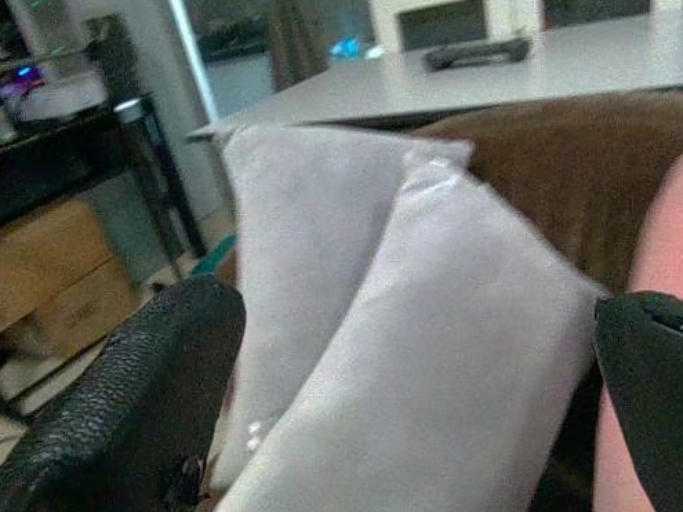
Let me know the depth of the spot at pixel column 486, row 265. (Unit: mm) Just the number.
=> 430
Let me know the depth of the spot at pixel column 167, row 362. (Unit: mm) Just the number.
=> 72
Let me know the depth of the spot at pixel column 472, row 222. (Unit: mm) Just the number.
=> 445
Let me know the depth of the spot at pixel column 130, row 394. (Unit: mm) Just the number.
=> 68
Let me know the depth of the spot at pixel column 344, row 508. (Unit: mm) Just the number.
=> 422
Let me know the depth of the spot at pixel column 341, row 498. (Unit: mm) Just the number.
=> 424
